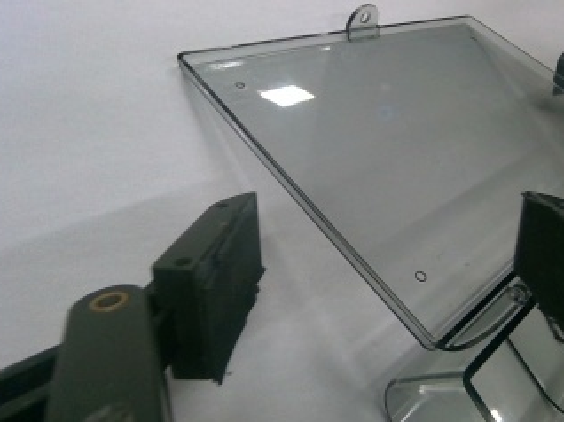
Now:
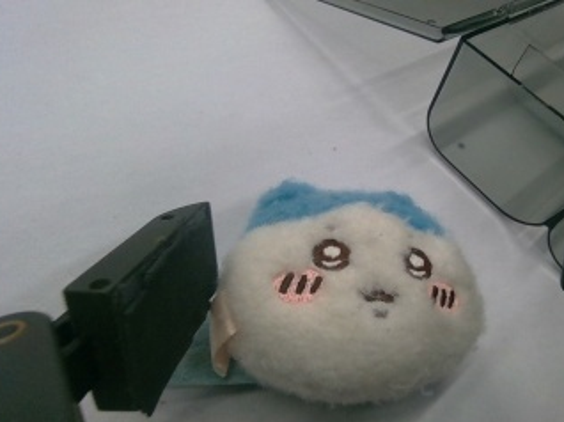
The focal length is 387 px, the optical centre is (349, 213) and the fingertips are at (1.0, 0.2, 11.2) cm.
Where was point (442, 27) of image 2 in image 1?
[438, 340]
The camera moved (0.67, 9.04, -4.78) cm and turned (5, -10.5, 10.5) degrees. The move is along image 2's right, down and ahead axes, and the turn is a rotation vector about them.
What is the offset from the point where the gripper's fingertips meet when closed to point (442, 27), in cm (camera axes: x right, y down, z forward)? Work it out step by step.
In image 1: (438, 340)
Lens distortion: small
Without the rotation = (438, 340) rotated by (-5, 10.5, -10.5) degrees = (549, 361)
Parallax in y = 361 - 27 = 334 px
Pixels from centre = 361 - 213 = 148 px
Depth = (focal length × move down - pixels from centre × move ahead) / parallax = (387 × 9.04 - 148 × (-4.78)) / 334 = (3498.48 - (-707.44)) / 334 = 4205.92 / 334 = 12.6 cm
Right of the camera = (x - centre x) × depth / focal length = (442 - 349) × 12.6 / 387 = 3.0 cm
Down from the camera = (y - centre y) × depth / focal length = (27 - 213) × 12.6 / 387 = -6.1 cm
Offset = (right, down, depth) - fingertips = (3.0, -6.1, 12.6) - (1.0, 0.2, 11.2) = (2.0, -6.3, 1.4) cm
Between the fingers? no
